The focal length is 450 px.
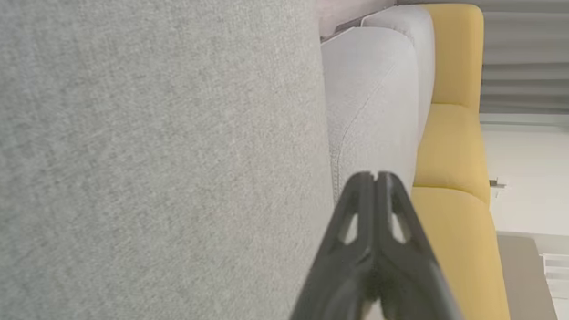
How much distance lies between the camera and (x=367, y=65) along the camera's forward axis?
0.98 meters

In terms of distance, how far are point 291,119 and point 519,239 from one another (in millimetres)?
1851

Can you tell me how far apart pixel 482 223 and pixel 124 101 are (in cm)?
150.8

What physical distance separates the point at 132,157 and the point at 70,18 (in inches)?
1.96

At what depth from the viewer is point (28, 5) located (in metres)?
0.13

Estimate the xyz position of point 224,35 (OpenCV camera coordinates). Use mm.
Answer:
(-28, -61, 223)

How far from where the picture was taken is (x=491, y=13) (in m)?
3.19

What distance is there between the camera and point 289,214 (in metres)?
0.31

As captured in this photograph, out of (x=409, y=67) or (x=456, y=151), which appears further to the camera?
(x=456, y=151)

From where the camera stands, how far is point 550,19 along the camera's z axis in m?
3.04

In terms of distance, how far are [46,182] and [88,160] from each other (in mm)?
16

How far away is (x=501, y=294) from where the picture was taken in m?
1.15

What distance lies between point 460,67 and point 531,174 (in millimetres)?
775

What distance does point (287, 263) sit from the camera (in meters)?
0.31

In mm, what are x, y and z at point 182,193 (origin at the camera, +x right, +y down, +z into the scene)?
(-41, 14, 197)

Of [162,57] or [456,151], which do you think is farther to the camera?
[456,151]

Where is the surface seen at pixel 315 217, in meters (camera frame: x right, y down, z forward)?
(0.027, 0.048, 0.374)

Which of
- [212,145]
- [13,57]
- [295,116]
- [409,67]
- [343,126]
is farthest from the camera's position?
[409,67]

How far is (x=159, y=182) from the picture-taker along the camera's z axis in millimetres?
183

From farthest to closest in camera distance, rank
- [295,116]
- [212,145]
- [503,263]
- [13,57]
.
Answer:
1. [503,263]
2. [295,116]
3. [212,145]
4. [13,57]

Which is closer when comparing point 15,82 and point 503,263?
point 15,82

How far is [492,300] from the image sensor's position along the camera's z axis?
1.10m

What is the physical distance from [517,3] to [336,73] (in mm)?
2961
